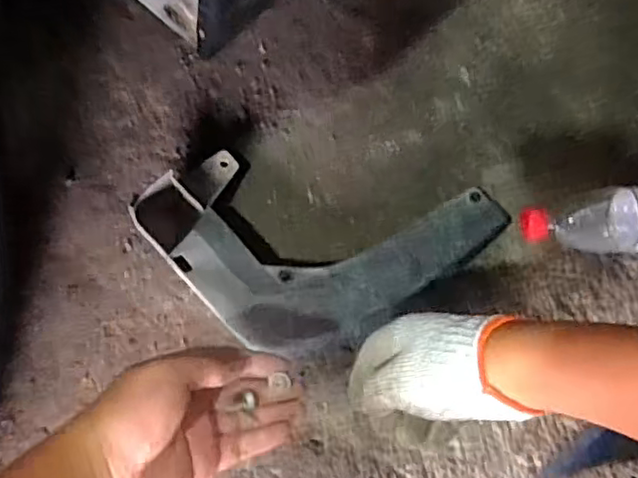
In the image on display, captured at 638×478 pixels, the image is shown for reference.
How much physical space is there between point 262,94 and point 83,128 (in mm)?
201

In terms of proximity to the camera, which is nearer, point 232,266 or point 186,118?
point 232,266

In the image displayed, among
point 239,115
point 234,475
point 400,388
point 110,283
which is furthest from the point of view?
point 239,115

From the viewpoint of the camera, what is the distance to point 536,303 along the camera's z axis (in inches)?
25.90

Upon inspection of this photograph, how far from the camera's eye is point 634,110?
0.73 m

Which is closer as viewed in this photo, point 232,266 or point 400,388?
point 400,388

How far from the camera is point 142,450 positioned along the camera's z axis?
37.1cm

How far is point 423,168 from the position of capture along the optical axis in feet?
2.33

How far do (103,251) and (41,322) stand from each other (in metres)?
0.09

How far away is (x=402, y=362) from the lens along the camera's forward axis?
40.8 centimetres

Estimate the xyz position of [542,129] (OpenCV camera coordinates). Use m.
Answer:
(0.252, -0.123, 0.732)

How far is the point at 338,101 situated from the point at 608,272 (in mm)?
342

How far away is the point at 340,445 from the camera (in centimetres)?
59.7

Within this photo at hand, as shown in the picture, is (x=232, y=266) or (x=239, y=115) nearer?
(x=232, y=266)

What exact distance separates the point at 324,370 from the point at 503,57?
42.7 cm

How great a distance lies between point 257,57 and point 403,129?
191 mm

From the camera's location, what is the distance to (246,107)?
73.2cm

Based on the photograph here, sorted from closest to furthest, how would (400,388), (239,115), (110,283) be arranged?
(400,388)
(110,283)
(239,115)

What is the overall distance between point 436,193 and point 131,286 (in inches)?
13.07

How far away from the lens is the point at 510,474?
59.6cm

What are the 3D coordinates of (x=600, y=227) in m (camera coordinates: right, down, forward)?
(0.293, -0.012, 0.677)

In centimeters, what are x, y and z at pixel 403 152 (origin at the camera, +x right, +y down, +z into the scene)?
(9.3, -9.5, 71.5)

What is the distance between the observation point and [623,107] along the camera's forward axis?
737mm
